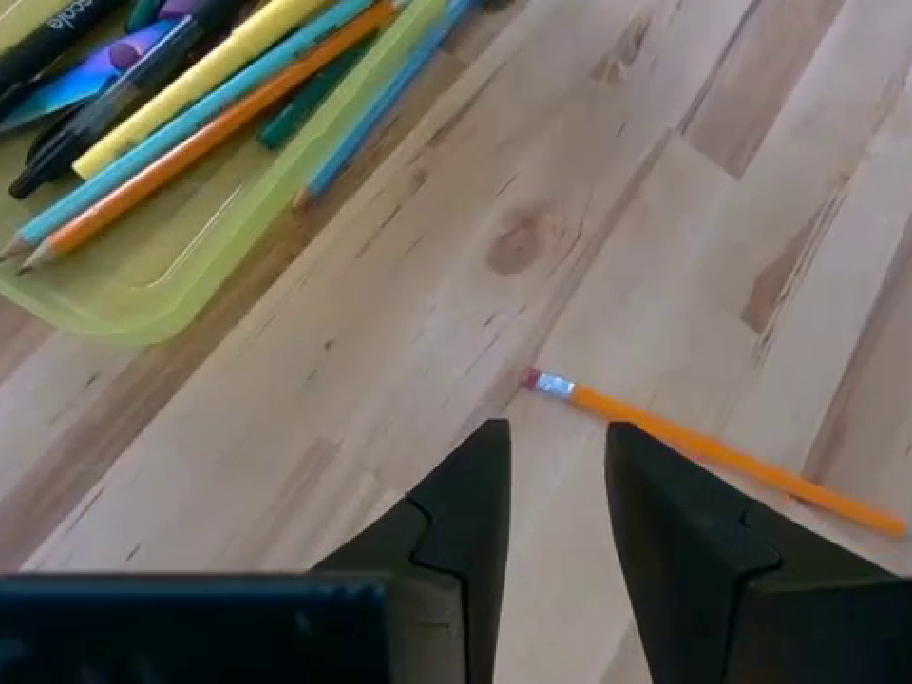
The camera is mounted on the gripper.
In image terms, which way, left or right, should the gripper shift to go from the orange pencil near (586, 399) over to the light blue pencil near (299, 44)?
left
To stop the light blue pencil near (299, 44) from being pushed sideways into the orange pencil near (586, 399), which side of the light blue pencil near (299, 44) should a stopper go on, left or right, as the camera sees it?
right
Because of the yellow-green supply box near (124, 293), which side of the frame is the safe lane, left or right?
right
